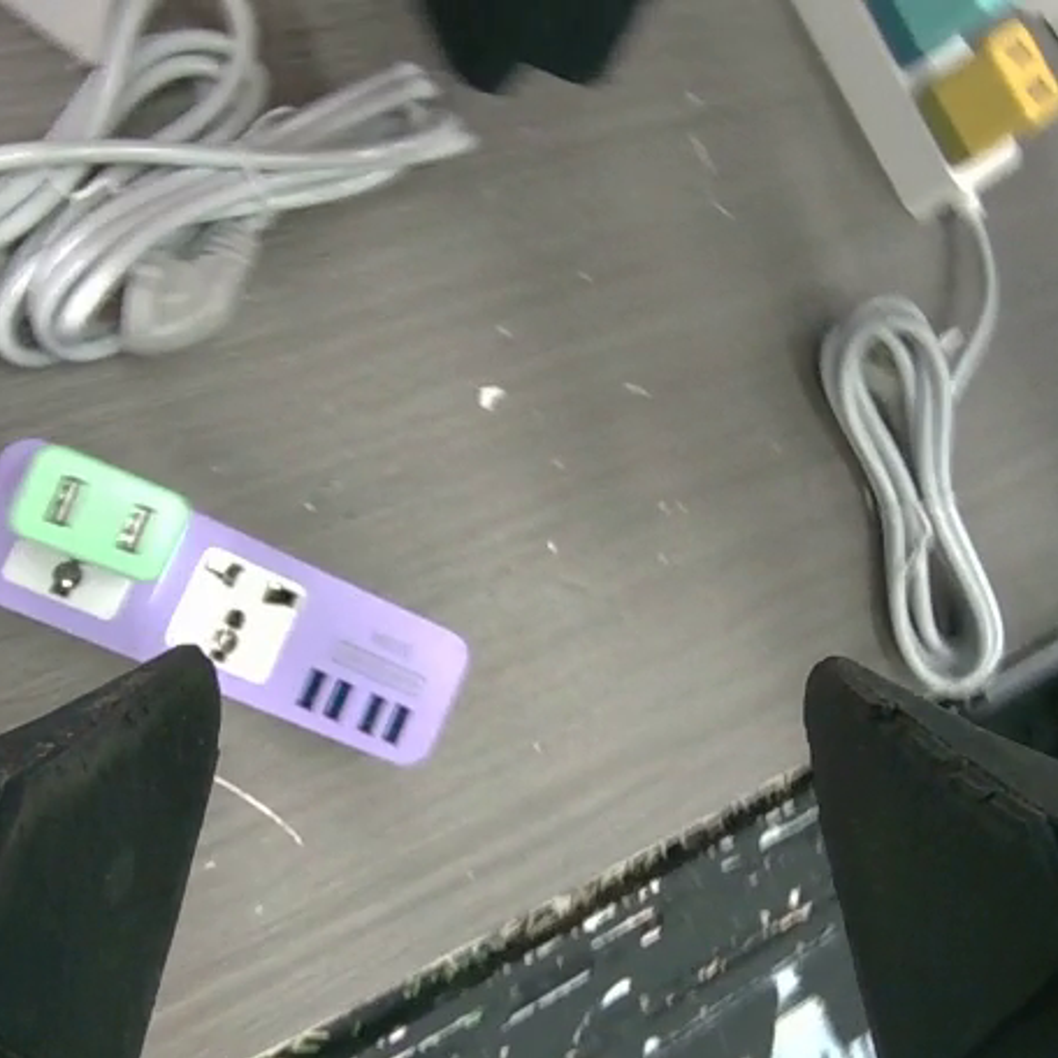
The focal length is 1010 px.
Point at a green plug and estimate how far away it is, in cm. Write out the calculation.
Location: (103, 516)
Endpoints: (80, 561), (118, 469)
Apparent size = sqrt((118 - 80)^2 + (561 - 469)^2) = 100 px
True size: about 2.5 cm
Depth = focal length * true size / apparent size = 1010 * 2.5 / 100 = 25.2 cm
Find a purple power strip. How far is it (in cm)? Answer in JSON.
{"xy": [342, 662], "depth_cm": 32.5}
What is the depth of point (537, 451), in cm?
39.5
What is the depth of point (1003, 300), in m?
0.493
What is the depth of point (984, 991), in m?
0.093
